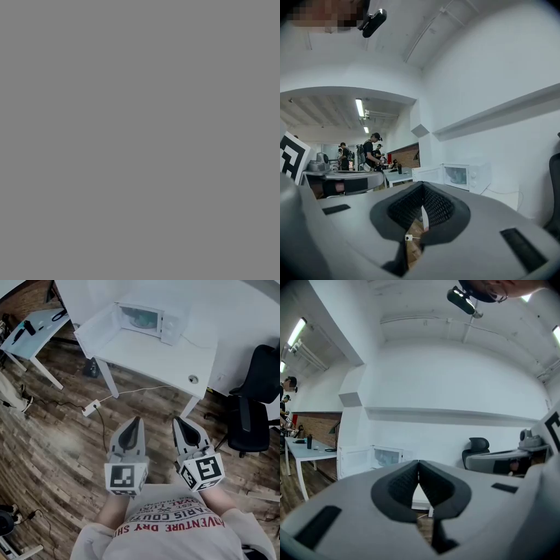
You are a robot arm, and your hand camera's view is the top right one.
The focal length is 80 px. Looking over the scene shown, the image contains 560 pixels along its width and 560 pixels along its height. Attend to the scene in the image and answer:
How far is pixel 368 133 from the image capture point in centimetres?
530.0

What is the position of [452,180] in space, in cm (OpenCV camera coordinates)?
(36.5, 46.0, 84.2)

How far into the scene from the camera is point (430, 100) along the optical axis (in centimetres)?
135.2

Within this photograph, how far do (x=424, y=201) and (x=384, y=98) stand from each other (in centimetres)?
164.8

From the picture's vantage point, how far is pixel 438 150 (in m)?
1.330

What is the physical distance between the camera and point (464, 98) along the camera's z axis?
0.793 m

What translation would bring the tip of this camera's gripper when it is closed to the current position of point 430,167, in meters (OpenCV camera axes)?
(0.103, 0.237, 0.726)

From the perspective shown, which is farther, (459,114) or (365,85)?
(365,85)

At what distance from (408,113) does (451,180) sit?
2.205 meters

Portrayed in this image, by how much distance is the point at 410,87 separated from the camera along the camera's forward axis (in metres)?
1.417

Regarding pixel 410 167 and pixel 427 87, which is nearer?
pixel 427 87

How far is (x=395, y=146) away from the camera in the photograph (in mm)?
3709

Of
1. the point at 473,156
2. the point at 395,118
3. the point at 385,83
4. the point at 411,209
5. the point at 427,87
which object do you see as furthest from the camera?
the point at 395,118

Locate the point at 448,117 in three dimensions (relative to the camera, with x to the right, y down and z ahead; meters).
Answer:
(0.369, -0.288, 1.009)

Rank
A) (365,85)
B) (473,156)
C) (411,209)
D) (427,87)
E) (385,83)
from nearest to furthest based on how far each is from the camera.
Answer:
(411,209) → (473,156) → (365,85) → (385,83) → (427,87)

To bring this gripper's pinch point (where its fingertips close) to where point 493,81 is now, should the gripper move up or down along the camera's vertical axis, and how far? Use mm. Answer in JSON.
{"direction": "up", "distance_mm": 587}

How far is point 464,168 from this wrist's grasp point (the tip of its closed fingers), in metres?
0.800

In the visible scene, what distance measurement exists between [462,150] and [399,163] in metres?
3.095

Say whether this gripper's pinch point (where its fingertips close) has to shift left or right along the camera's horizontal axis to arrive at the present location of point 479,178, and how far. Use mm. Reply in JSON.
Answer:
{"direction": "right", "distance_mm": 462}

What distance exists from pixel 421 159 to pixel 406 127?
4.301ft

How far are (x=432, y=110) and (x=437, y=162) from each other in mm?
844

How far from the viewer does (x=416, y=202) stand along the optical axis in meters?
0.086

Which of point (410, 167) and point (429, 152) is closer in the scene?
point (429, 152)

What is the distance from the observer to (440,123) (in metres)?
1.146

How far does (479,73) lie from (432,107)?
832 millimetres

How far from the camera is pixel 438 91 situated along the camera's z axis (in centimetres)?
116.0

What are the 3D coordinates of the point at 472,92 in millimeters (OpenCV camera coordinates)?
(544, -504, 693)
